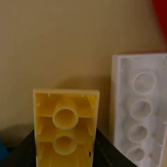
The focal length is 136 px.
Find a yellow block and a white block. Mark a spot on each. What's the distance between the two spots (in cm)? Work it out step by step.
Yellow block: pixel (65, 129), depth ≈ 7.3 cm
White block: pixel (139, 112), depth ≈ 8.4 cm
Difference in the image plane ≈ 4.7 cm
Depth difference = 8.4 - 7.3 = 1.1 cm
Total distance = sqrt(difference in the image plane^2 + depth difference^2) = sqrt(4.7^2 + 1.1^2) = 4.8 cm
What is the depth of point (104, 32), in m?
0.082
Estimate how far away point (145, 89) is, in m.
0.080
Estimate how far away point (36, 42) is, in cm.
8.5
